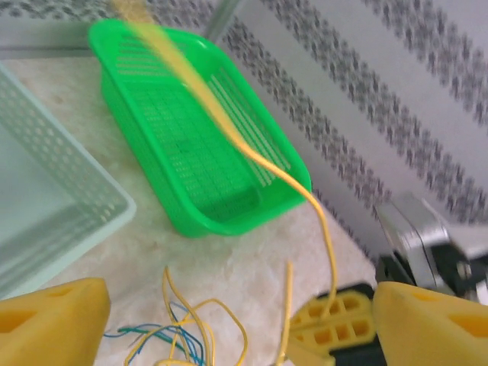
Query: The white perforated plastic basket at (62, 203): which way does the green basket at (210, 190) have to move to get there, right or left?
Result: left
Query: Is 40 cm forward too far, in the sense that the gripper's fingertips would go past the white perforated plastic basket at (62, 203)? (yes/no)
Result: yes
